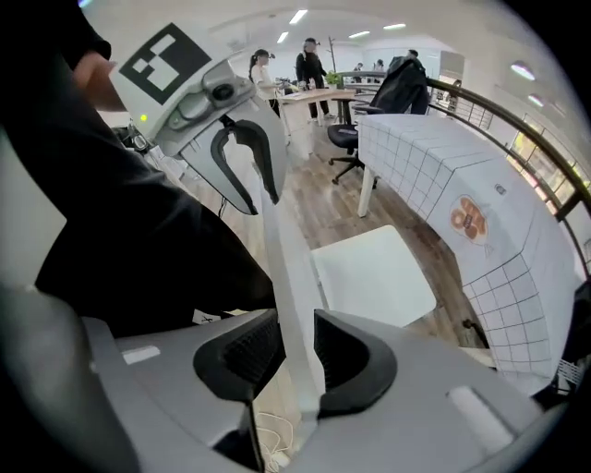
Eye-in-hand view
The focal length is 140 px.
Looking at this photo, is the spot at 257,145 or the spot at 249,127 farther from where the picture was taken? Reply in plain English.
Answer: Of the two, the spot at 257,145 and the spot at 249,127, the farther is the spot at 257,145.
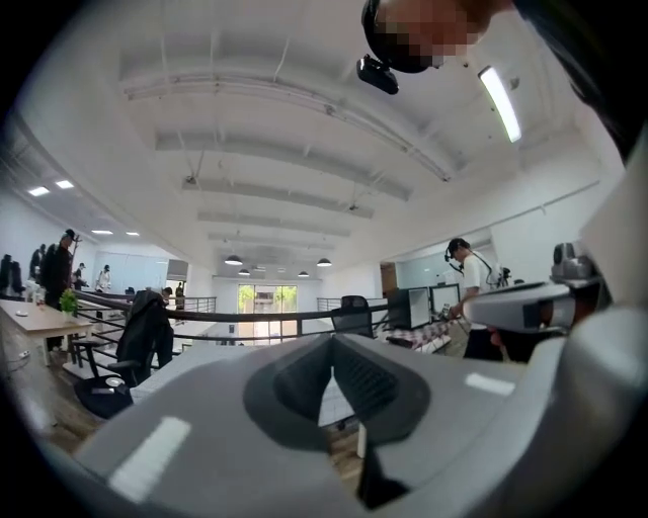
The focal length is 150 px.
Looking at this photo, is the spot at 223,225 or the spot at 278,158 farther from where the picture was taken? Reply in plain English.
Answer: Of the two, the spot at 223,225 and the spot at 278,158, the farther is the spot at 223,225.
